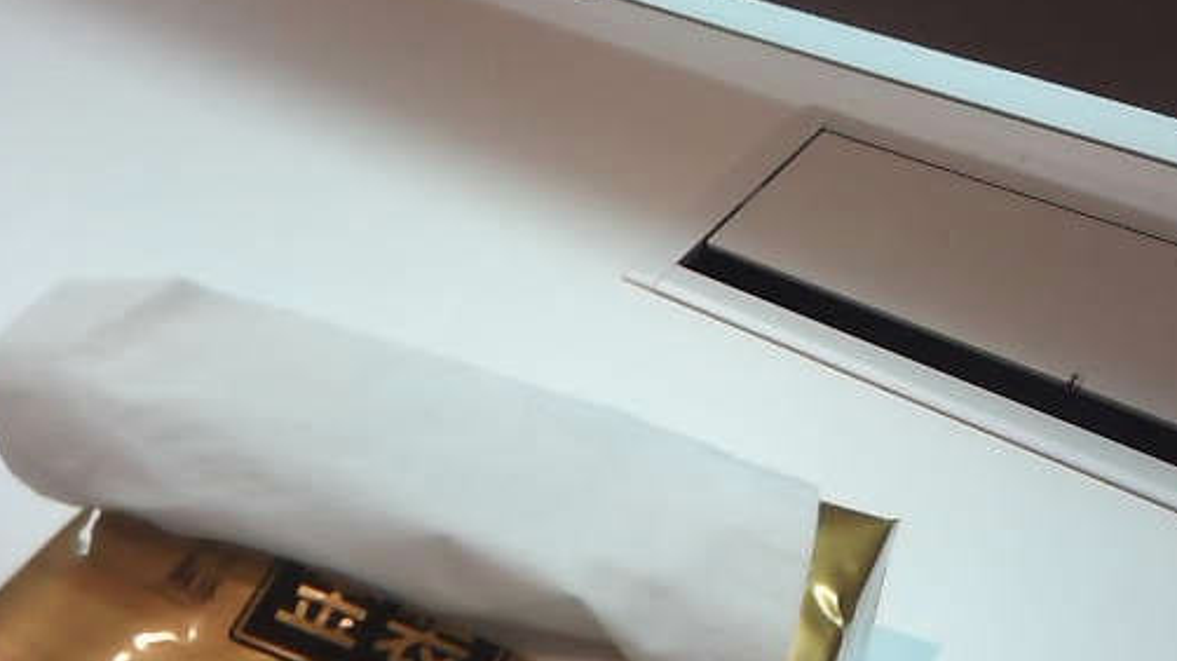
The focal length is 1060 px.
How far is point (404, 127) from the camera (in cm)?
38.4
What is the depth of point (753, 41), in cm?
43.0
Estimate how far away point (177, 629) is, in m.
0.17
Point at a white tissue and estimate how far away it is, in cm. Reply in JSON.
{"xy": [542, 519], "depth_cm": 15.2}
